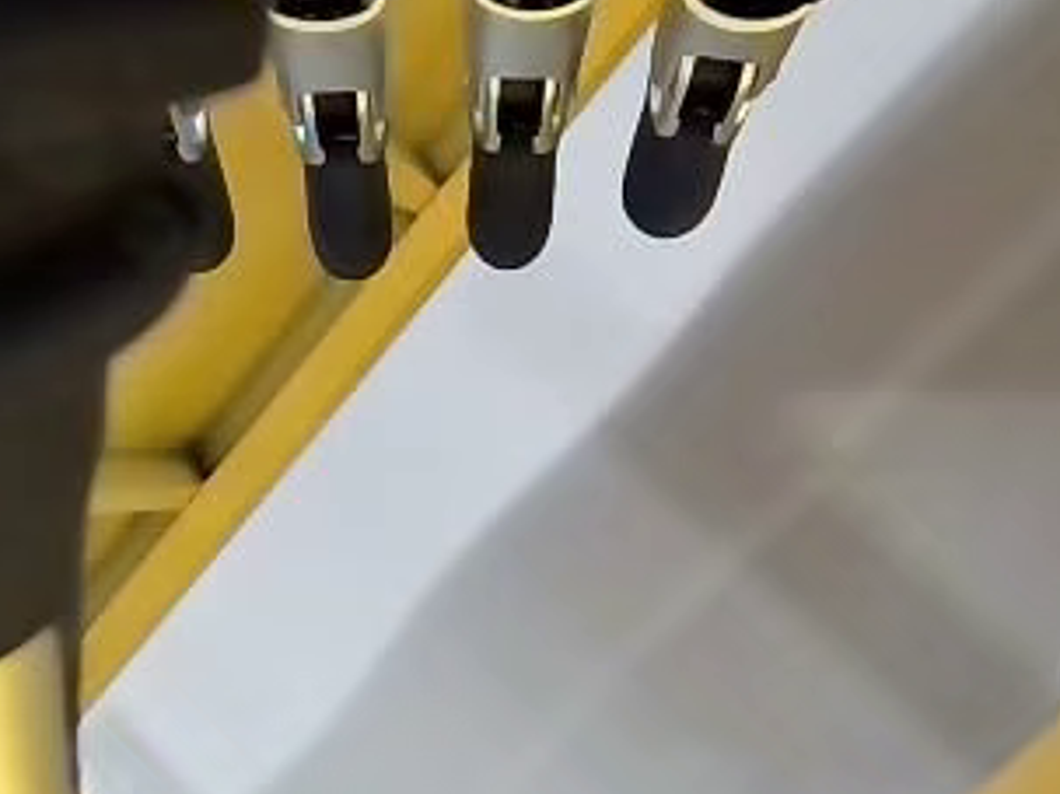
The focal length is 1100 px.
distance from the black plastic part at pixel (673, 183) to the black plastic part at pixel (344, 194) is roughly 5 cm
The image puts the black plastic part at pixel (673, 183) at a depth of 16 cm.
